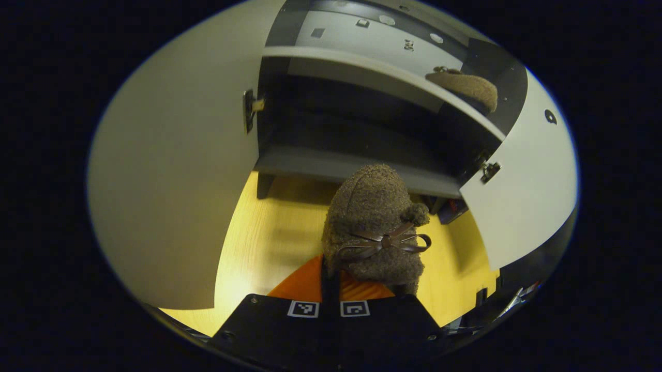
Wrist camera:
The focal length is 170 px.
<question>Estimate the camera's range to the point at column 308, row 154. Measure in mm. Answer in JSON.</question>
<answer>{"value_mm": 283}</answer>
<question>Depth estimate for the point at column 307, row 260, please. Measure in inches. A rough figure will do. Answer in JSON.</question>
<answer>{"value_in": 10}</answer>
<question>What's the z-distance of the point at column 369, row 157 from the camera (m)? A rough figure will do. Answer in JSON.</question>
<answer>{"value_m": 0.32}</answer>
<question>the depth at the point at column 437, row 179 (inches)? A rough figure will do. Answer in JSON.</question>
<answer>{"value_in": 13}</answer>
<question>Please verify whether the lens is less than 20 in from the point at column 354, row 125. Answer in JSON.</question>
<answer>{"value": true}</answer>
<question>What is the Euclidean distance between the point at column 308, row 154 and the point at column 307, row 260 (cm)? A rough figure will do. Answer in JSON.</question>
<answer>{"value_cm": 21}</answer>
